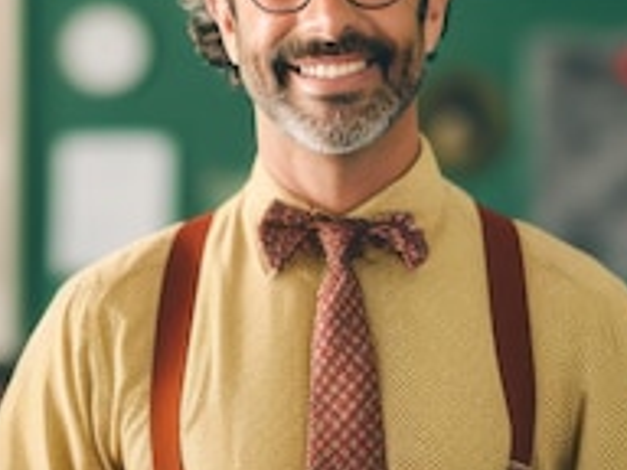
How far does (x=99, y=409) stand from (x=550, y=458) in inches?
14.7

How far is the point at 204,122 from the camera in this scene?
6.05 m

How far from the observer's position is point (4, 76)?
5991 millimetres

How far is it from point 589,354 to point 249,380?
28 cm

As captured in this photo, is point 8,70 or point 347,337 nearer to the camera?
point 347,337

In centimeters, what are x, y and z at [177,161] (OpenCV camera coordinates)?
(-52, -28, 604)

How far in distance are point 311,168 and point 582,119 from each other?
15.9 ft

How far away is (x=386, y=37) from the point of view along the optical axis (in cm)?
124

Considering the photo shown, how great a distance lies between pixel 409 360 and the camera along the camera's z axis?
129cm

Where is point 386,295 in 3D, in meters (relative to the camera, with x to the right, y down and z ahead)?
(0.06, 0.05, 1.31)

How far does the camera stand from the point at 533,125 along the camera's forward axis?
6066 mm

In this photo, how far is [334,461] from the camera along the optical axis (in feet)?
4.07

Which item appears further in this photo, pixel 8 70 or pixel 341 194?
pixel 8 70

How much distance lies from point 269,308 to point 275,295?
0.5 inches

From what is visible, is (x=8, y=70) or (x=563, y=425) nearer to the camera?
(x=563, y=425)

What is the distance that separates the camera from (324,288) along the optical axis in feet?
4.27

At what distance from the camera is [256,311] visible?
132 cm

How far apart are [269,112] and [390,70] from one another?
4.2 inches

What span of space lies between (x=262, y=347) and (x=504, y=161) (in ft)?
15.9

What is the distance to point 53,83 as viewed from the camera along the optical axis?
6051 millimetres

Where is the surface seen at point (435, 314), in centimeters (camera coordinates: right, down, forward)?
(10, 7, 132)
